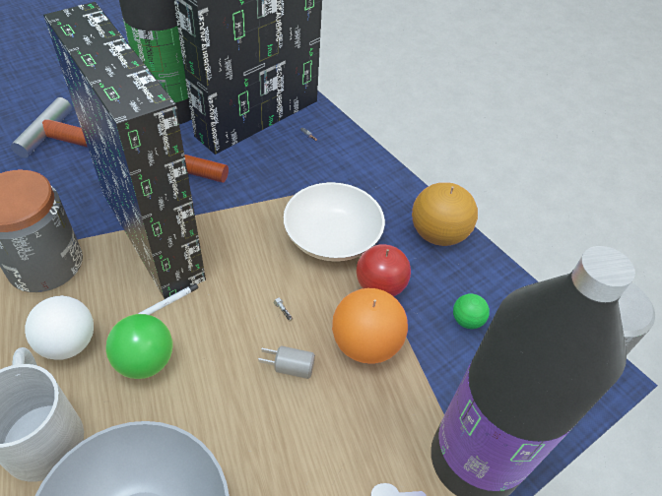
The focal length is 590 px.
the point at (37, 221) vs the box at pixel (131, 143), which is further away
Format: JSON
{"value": "point at (37, 221)"}
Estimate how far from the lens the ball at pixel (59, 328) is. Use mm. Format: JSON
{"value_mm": 585}
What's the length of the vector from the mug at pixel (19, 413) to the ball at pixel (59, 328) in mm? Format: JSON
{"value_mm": 92}
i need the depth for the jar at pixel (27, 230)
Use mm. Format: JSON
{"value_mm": 605}
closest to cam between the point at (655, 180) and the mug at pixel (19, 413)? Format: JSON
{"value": "mug at pixel (19, 413)"}
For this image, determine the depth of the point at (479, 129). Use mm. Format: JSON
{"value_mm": 2394}
